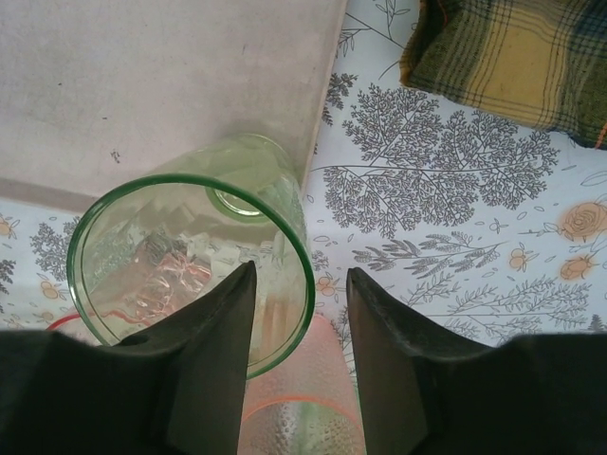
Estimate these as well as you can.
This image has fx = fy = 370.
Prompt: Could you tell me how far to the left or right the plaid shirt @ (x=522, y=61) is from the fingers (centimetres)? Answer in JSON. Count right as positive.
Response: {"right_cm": 11.5}

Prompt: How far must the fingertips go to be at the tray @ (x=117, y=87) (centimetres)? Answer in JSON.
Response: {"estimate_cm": 17.6}

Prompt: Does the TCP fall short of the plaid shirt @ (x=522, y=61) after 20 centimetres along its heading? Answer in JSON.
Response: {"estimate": false}

